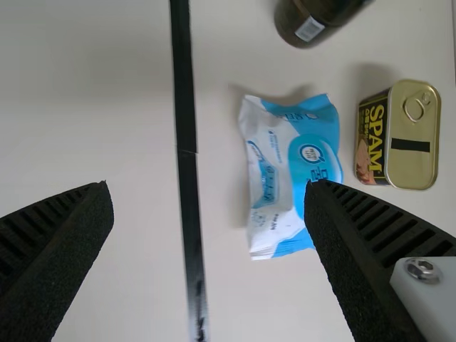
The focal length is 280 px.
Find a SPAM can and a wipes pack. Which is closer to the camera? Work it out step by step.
SPAM can: at (412, 136), depth ~ 25.8 cm
Wipes pack: at (288, 175), depth ~ 22.4 cm
Comparison: 22.4 < 25.8
Answer: wipes pack
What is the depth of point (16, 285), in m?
0.06
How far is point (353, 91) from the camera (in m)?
0.30
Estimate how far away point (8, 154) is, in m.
0.24
